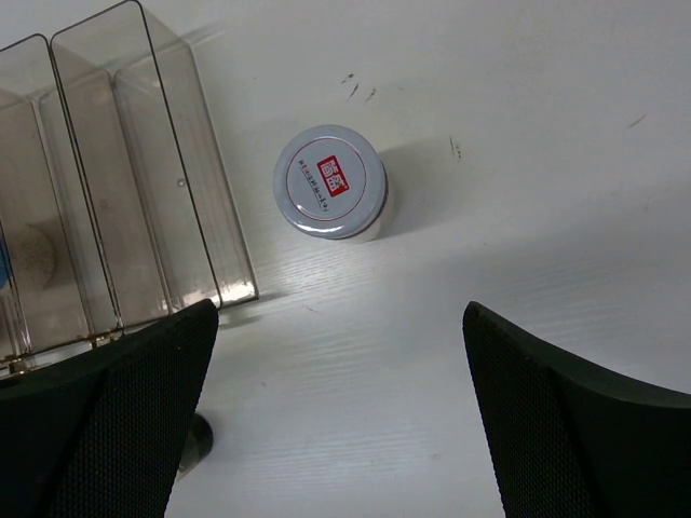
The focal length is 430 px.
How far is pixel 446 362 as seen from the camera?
309mm

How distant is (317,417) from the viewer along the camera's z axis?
32.7cm

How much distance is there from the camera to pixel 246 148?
0.337m

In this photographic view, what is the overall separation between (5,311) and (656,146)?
1.785 ft

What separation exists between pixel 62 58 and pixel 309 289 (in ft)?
0.933

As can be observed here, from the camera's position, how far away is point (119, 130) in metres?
0.358

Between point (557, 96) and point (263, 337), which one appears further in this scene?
point (263, 337)

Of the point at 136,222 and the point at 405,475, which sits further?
the point at 136,222

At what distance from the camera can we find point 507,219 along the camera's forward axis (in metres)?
0.300

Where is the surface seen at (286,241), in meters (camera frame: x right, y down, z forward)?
(-0.053, -0.012, 0.331)

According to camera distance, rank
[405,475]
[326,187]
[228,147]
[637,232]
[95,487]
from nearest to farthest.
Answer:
[95,487] → [326,187] → [637,232] → [405,475] → [228,147]

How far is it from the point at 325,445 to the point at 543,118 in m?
0.290

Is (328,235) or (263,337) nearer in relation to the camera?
(328,235)

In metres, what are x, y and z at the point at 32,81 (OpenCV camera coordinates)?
(-0.282, -0.153, 0.366)

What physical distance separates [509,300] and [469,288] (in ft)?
0.094

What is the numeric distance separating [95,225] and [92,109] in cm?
10.0

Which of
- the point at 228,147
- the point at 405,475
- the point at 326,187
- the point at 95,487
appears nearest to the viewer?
the point at 95,487

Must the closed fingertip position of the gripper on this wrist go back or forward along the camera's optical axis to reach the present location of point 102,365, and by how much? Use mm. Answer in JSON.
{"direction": "back", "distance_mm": 62}

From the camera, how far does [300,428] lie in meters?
0.330

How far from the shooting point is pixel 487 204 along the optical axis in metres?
0.302

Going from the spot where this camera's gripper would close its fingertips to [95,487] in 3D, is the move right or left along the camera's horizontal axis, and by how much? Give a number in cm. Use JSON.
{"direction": "left", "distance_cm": 4.5}

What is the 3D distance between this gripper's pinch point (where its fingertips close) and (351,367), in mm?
185

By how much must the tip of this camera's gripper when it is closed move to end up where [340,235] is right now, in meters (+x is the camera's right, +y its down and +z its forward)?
(-0.002, -0.030, 0.083)

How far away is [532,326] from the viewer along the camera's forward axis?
0.974 ft

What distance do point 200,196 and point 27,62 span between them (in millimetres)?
183

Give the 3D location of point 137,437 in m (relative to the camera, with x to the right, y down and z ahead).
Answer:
(-0.050, 0.042, 0.096)

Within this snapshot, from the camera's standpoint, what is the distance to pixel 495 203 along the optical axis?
30.1 centimetres
